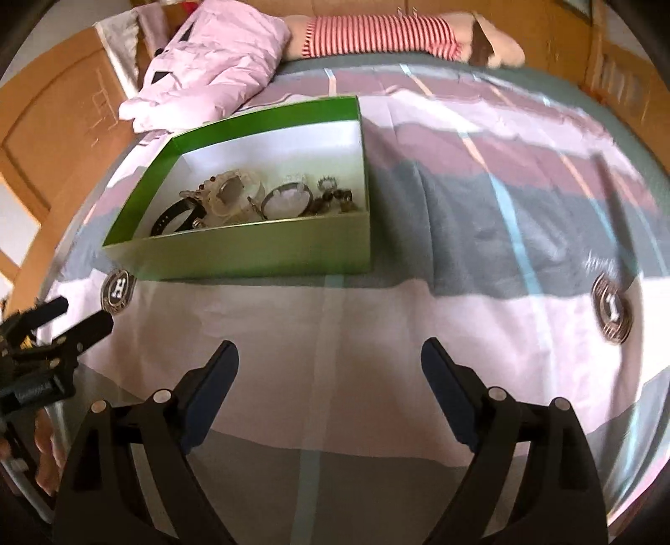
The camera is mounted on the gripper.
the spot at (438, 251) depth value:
213 mm.
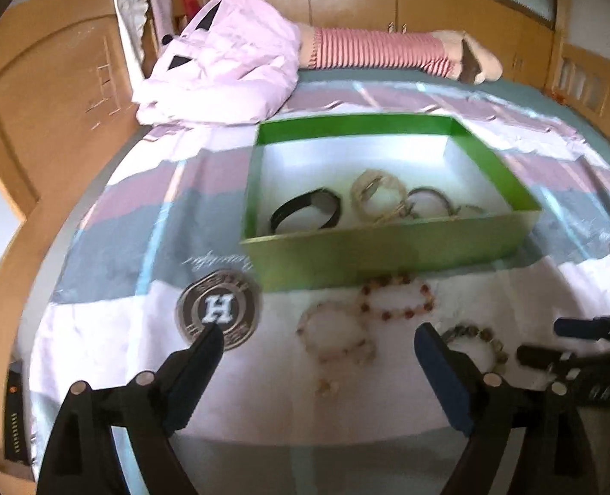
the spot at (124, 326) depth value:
215 mm.
